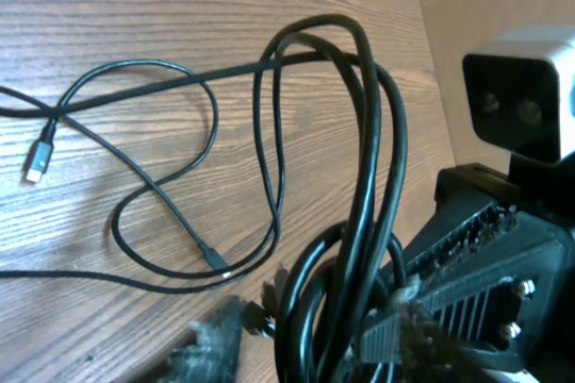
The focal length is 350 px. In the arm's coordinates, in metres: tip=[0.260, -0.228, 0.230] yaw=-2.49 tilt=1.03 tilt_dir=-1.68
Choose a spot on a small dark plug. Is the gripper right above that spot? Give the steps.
Small dark plug: at (214, 259)
Going straight down, the gripper lands at: (312, 313)
Gap right in the picture ≈ 0.112 m (measured in the arm's xy plane; from this camera angle, the point appears left of the landing spot)
Gap up in the picture ≈ 0.019 m
Picture right, in the arm's axes = (cos(yaw), sin(yaw)) = (cos(-2.49), sin(-2.49)) = (-0.795, -0.606)
Picture up, in the arm's axes = (-sin(yaw), cos(yaw)) = (0.606, -0.795)
Move = gap right · picture right + gap up · picture up = 0.112 · (-0.795, -0.606) + 0.019 · (0.606, -0.795) = (-0.078, -0.083) m
New position = tip + move = (0.260, -0.228) + (-0.078, -0.083) = (0.182, -0.311) m
Length of the move = √((-0.078)² + (-0.083)²) = 0.114 m
Lined up (within 0.02 m)? 0.114 ≥ 0.02, so no
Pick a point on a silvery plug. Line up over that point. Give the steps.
Silvery plug: at (34, 168)
Going straight down, the gripper lands at: (312, 313)
Gap right in the picture ≈ -0.035 m
Gap up in the picture ≈ 0.076 m
Picture right, in the arm's axes = (cos(yaw), sin(yaw)) = (cos(-2.49), sin(-2.49)) = (-0.795, -0.606)
Picture up, in the arm's axes = (-sin(yaw), cos(yaw)) = (0.606, -0.795)
Move = gap right · picture right + gap up · picture up = -0.035 · (-0.795, -0.606) + 0.076 · (0.606, -0.795) = (0.074, -0.039) m
New position = tip + move = (0.260, -0.228) + (0.074, -0.039) = (0.334, -0.267) m
Length of the move = √(0.074² + (-0.039)²) = 0.084 m
Lined up already (within 0.02 m)? 0.084 ≥ 0.02, so no
